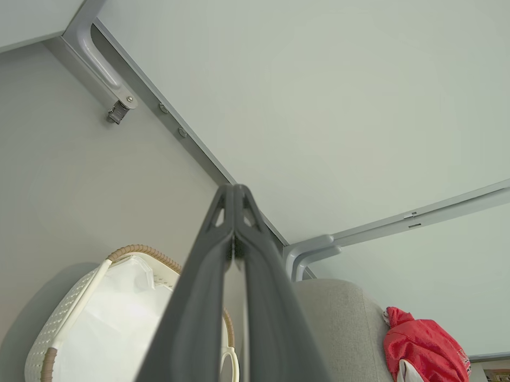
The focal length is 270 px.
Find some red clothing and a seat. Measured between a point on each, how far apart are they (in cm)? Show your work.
Red clothing: at (425, 349), depth ≈ 52.9 cm
Seat: at (338, 328), depth ≈ 60.9 cm
Gap across the image ≈ 15.3 cm
Depth gap = 60.9 - 52.9 = 8.0 cm
Distance = √(gap across the image² + depth gap²) = √(15.3² + 8.0²) = 17.3 cm
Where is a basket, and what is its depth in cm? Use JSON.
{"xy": [64, 330], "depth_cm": 31.4}
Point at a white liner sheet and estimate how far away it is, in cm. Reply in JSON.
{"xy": [116, 323], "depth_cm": 45.4}
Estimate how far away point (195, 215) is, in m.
0.808
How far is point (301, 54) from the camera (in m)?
0.631
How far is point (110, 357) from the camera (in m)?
0.423
